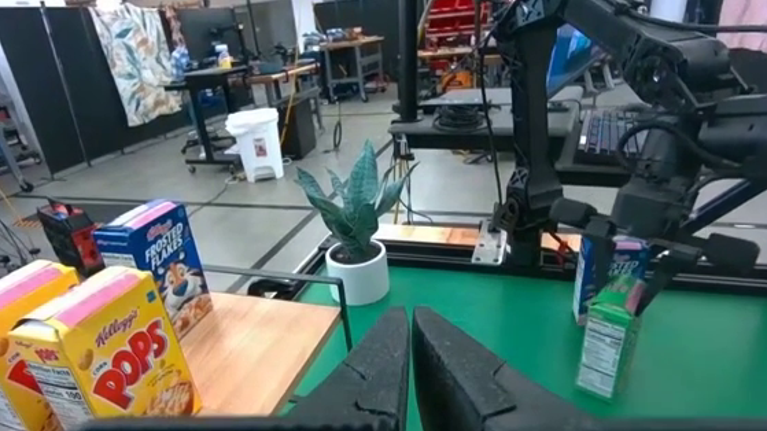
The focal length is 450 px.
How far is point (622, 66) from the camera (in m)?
0.467
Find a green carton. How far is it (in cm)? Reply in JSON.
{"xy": [614, 319], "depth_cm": 44.6}
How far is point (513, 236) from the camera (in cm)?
73.2
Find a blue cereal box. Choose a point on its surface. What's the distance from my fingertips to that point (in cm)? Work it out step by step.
Where the fingertips would meet: at (410, 325), depth ≈ 11.0 cm
Blue cereal box: at (147, 240), depth ≈ 38.4 cm
Ahead = object depth − fingertip depth = 38.4 − 11.0 = 27.4 cm
Right of the fingertips ≈ -20.2 cm
Down from the fingertips ≈ -2.5 cm
Straight-line distance = √(ahead² + right² + down²) = √(27.4² + (-20.2)² + (-2.5)²) = 34.1 cm
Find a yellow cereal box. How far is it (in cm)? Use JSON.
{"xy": [98, 343], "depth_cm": 26.2}
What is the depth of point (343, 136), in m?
5.165
